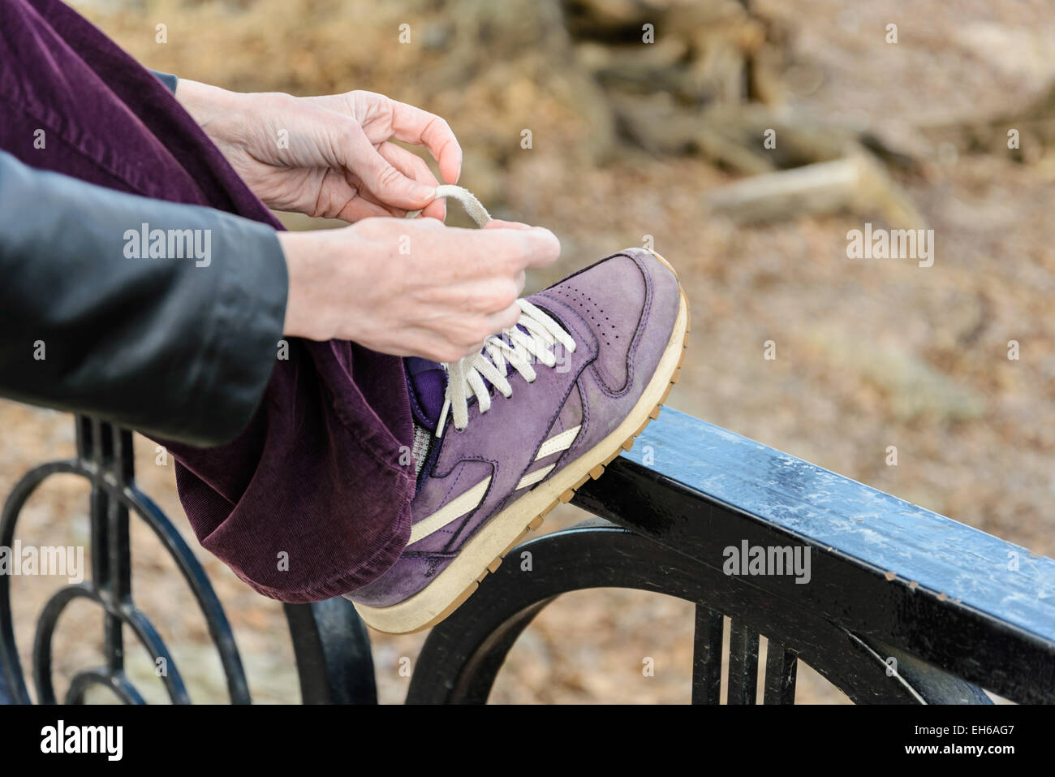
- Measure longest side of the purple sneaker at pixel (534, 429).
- 261 mm
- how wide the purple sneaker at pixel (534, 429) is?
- 104 mm
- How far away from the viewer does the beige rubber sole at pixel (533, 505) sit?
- 872 mm
